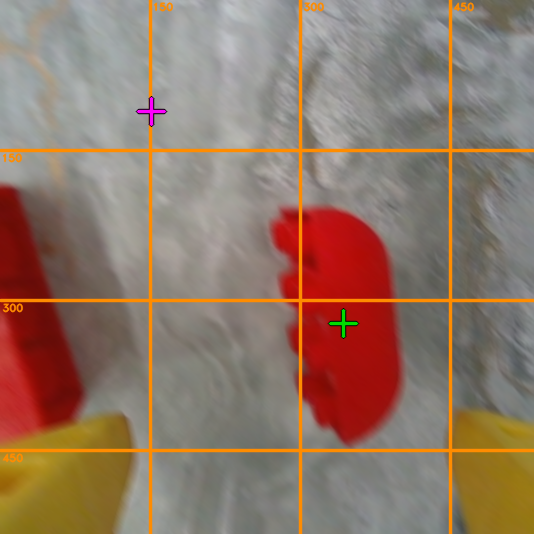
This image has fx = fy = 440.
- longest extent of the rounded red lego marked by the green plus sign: 6.1 cm.
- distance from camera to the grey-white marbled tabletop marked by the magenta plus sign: 12.1 cm.
